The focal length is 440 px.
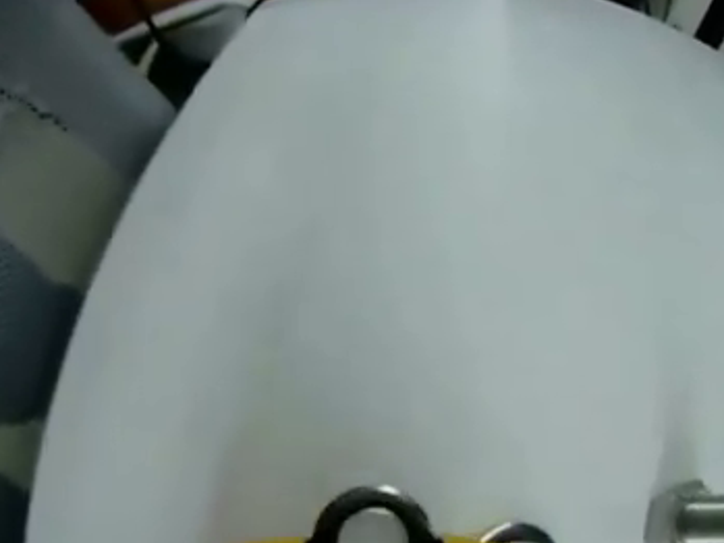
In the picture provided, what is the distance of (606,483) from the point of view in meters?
0.123

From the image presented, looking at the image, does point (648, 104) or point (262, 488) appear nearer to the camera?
point (262, 488)

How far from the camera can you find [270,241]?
0.171 m

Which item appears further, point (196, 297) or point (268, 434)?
point (196, 297)

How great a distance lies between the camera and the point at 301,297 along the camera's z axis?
0.521 feet

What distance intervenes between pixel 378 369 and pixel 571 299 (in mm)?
80

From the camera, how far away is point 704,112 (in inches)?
8.84

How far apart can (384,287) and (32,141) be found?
185mm

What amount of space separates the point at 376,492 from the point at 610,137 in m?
0.207

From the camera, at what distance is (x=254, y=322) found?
155 millimetres

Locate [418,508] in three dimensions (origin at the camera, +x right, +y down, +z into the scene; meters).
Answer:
(0.018, 0.072, 0.120)

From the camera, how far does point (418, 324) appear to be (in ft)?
0.501

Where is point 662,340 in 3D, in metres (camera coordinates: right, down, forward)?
(0.123, 0.023, 0.147)

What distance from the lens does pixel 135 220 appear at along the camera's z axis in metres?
0.181

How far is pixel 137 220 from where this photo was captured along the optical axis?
181 millimetres

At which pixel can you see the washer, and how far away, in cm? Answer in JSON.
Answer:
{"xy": [374, 541], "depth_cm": 11.7}

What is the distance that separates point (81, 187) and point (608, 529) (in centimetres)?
27.9

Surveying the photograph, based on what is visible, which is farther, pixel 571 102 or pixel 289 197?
pixel 571 102
